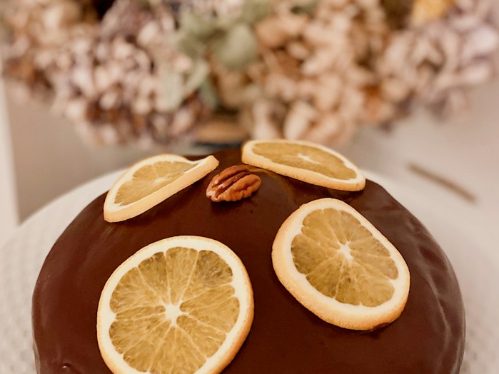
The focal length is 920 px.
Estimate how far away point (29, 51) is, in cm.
60.4
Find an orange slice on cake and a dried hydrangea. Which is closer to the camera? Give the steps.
Orange slice on cake: pixel (174, 315), depth ≈ 38.0 cm
Dried hydrangea: pixel (120, 78), depth ≈ 55.2 cm
Compare the depths: 38.0 < 55.2
Closer: orange slice on cake
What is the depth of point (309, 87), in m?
0.566
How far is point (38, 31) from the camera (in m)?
0.602
